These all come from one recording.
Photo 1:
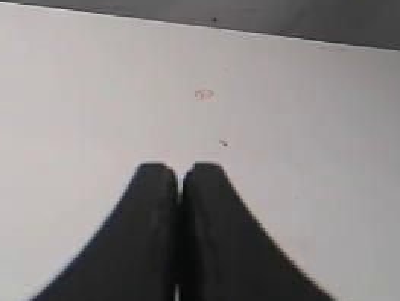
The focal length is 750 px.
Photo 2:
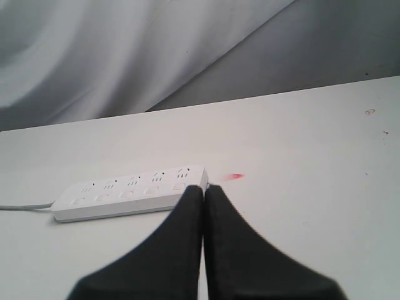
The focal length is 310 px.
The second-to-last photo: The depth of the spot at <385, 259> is 44.7 centimeters.
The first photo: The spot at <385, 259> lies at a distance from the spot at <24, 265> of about 20.2 centimeters.
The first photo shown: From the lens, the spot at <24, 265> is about 39.9 centimeters away.
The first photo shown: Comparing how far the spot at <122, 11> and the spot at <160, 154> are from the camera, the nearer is the spot at <160, 154>.
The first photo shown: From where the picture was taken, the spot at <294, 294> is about 8.1 centimeters away.
